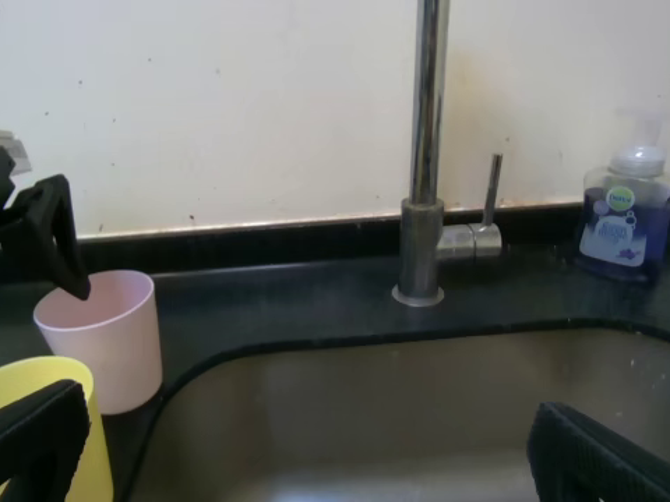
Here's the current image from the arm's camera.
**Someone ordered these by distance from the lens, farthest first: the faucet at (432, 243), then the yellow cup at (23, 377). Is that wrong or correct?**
correct

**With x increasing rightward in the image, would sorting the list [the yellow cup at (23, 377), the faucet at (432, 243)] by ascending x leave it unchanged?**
yes

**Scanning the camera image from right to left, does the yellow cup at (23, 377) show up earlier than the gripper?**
no

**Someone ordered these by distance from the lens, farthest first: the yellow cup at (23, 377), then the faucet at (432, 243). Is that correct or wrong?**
wrong

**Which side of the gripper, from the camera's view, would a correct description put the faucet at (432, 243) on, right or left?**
right

